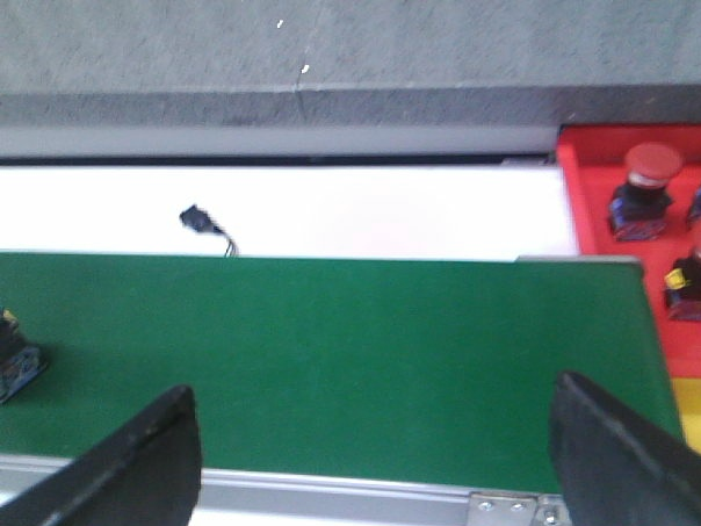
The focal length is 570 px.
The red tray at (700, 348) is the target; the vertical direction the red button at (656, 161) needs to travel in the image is down.
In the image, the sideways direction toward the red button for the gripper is right.
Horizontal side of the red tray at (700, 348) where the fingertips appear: left
